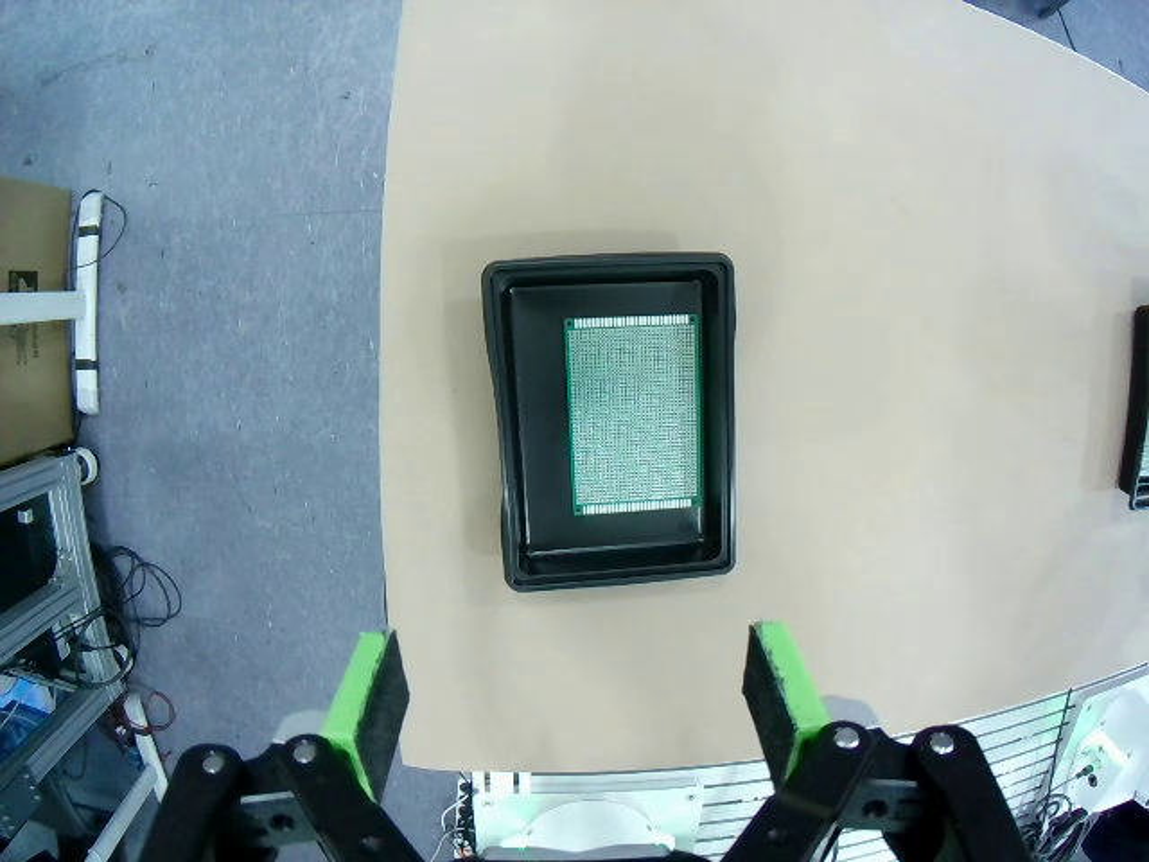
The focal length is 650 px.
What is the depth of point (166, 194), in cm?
111.2
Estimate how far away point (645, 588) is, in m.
0.41
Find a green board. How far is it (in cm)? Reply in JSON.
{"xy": [632, 413], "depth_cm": 38.7}
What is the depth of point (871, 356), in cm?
39.5
